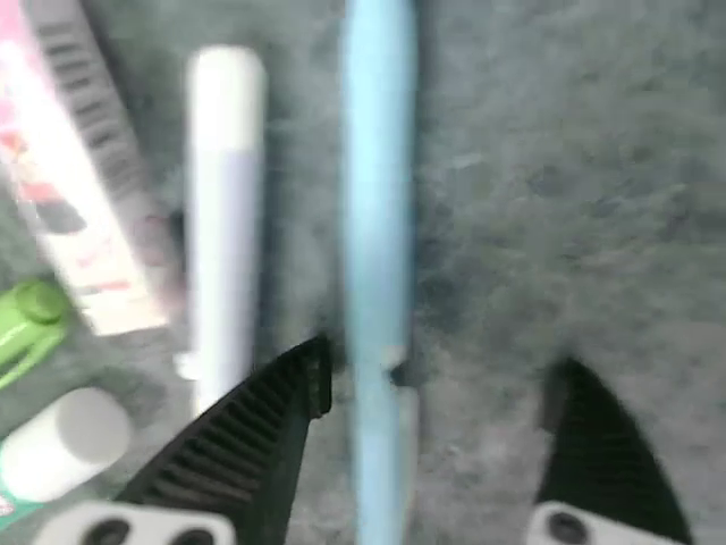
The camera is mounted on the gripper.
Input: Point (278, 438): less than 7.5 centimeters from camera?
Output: No
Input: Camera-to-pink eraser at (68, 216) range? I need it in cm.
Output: 9.2
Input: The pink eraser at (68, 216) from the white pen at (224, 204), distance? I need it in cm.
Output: 2.7
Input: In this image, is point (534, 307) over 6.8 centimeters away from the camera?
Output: Yes
